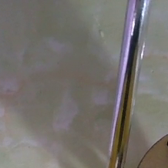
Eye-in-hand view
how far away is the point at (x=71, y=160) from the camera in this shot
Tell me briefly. Approximately 11.1 centimeters.
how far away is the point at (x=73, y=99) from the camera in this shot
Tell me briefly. Approximately 10.9 centimeters.
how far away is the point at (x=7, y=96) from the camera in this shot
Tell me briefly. Approximately 11.9 centimeters.
